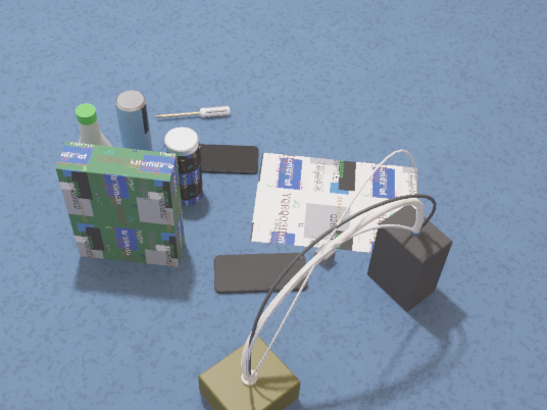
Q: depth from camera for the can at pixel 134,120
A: 4.5 ft or so.
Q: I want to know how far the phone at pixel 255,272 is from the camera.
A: Roughly 4.3 ft.
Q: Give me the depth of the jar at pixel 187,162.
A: Close to 4.3 ft.
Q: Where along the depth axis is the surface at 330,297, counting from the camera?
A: It's 4.2 ft away.
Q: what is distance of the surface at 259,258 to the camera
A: Its depth is about 4.3 ft.
